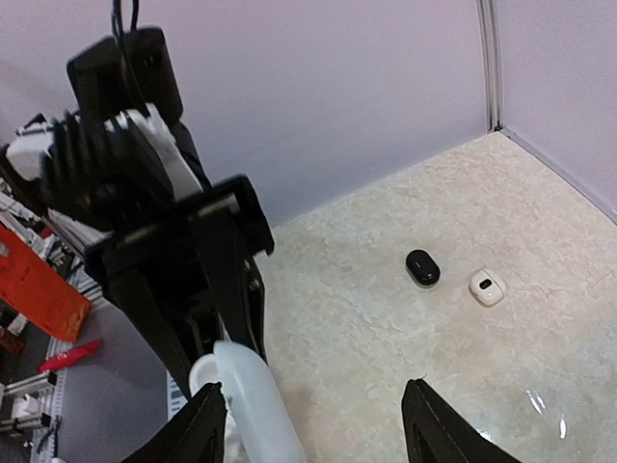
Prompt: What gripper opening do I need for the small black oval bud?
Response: Just about 0.043 m.

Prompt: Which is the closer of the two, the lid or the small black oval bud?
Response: The lid is closest.

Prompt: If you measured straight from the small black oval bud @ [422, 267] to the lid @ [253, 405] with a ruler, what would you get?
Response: Roughly 0.423 m in a straight line.

